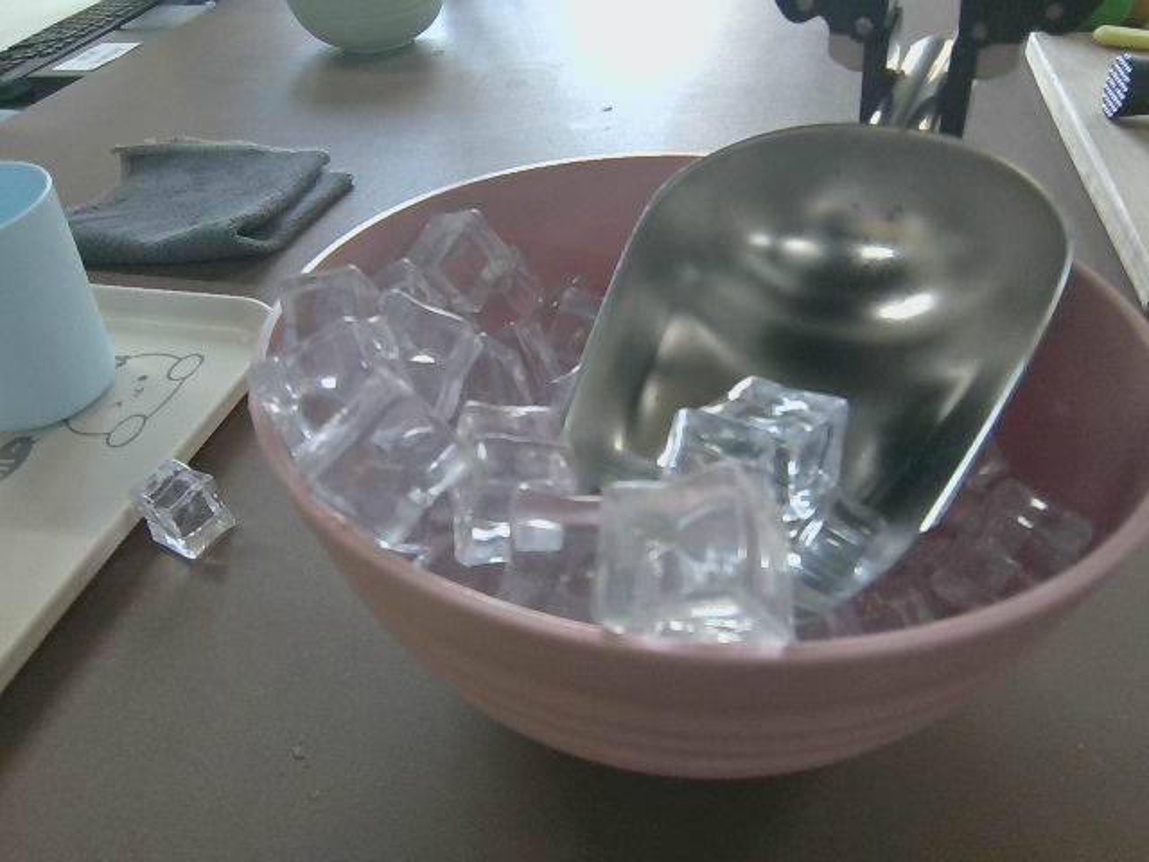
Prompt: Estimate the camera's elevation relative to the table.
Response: 209 millimetres

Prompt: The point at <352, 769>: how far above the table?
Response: 0 millimetres

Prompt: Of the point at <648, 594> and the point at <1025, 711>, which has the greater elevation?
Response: the point at <648, 594>

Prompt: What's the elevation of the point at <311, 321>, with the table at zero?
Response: 101 millimetres

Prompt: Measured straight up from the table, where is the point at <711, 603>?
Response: 101 millimetres

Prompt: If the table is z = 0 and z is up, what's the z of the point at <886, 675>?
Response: 97 millimetres

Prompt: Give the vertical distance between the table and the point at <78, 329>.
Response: 34 millimetres

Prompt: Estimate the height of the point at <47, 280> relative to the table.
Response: 60 millimetres

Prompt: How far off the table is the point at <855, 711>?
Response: 89 millimetres

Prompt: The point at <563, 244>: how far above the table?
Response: 77 millimetres

